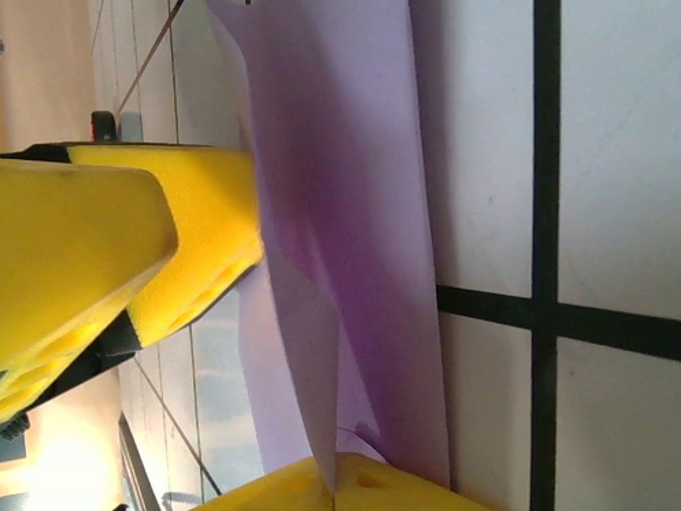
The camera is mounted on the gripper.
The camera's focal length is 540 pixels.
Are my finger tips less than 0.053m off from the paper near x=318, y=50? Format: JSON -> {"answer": false}
